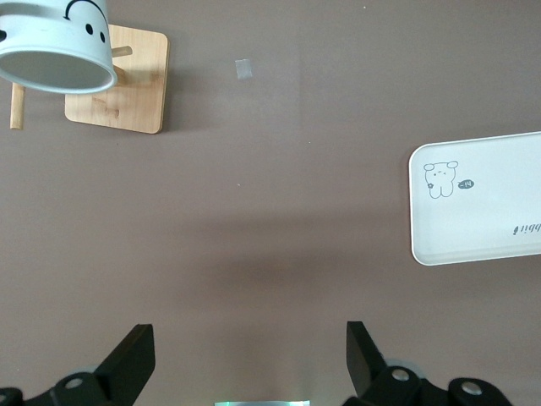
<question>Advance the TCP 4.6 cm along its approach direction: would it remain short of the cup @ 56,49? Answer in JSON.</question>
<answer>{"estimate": true}</answer>
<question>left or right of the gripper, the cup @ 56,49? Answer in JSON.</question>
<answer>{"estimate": "left"}</answer>
